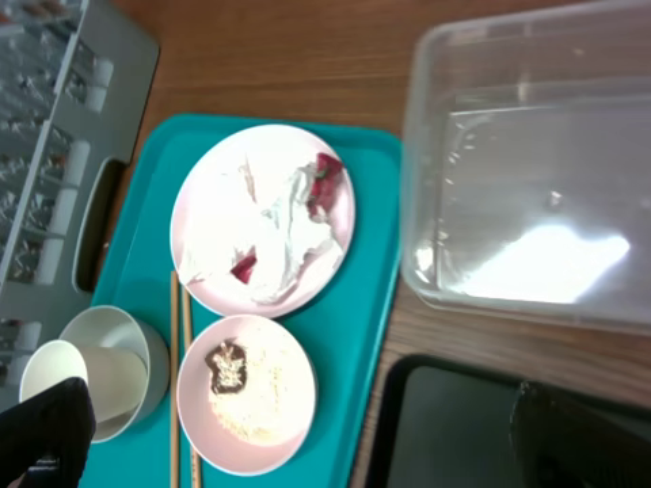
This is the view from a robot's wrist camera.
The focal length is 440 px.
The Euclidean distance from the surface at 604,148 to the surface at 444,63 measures 14.1cm.
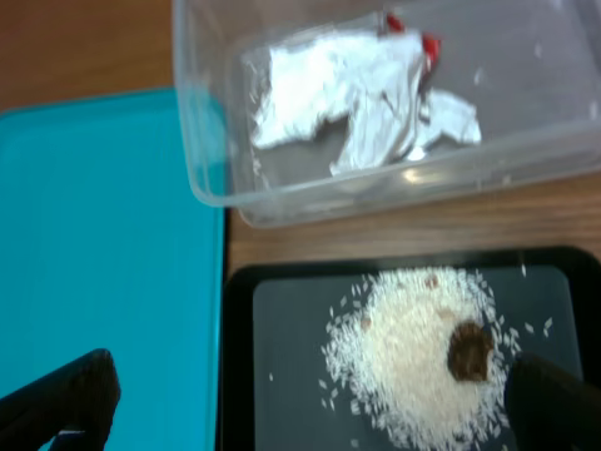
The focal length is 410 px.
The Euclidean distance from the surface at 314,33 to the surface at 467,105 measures 15.6cm.
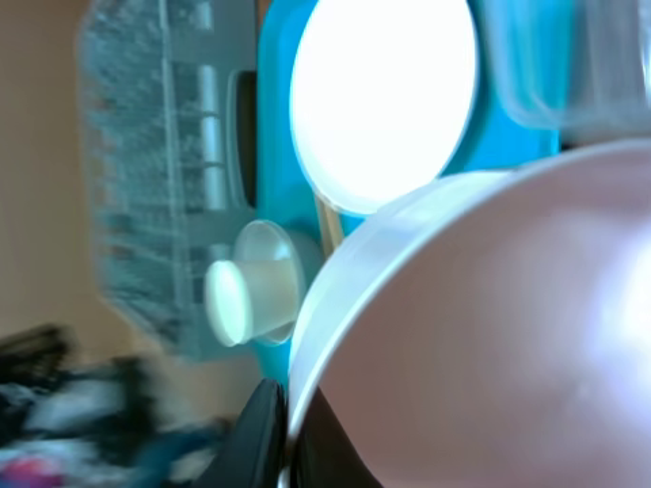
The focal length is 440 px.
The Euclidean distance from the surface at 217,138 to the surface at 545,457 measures 41.6cm.
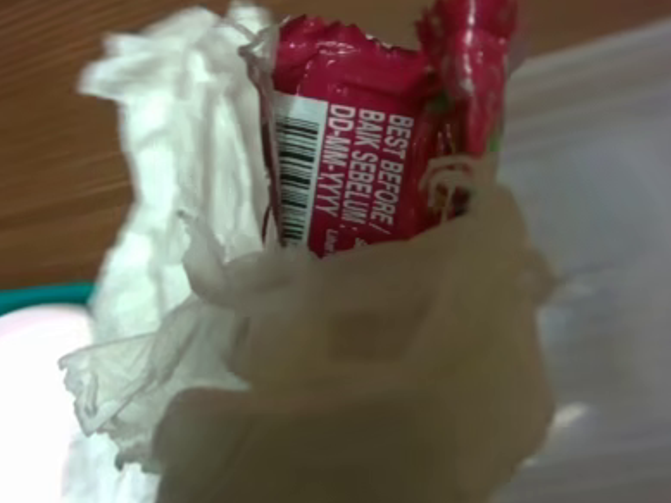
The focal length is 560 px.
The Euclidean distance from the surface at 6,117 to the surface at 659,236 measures 40.4cm.
